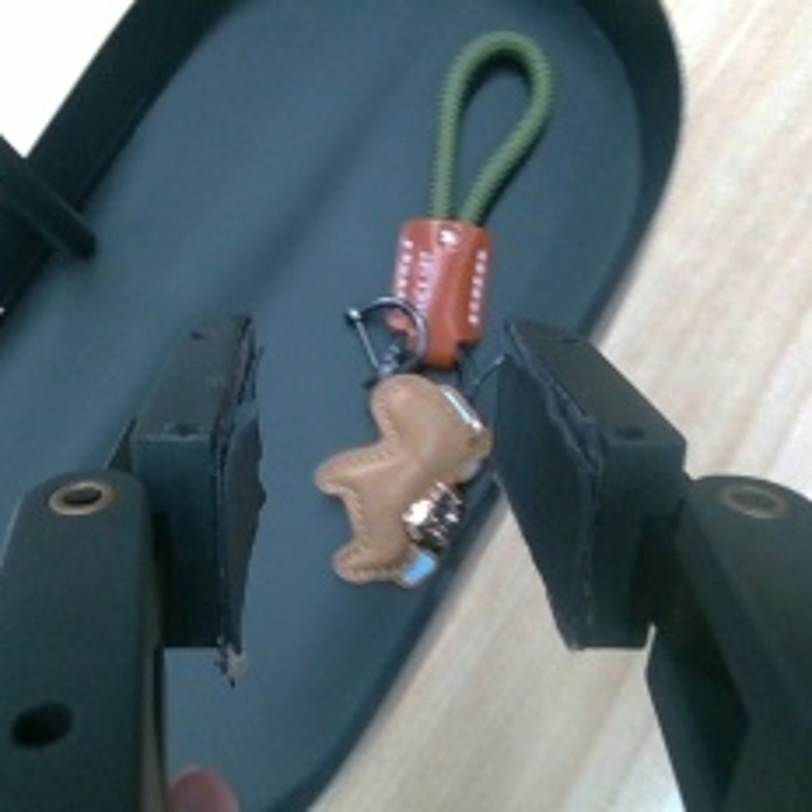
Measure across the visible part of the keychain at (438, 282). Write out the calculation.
Actual size ≈ 16.5 cm
Edge pixels: (379, 580), (488, 38)
Size in the image = √((488 - 379)² + (580 - 38)²) = 553 px
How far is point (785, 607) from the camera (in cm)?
6.1
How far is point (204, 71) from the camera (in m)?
0.240
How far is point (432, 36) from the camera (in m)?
0.236
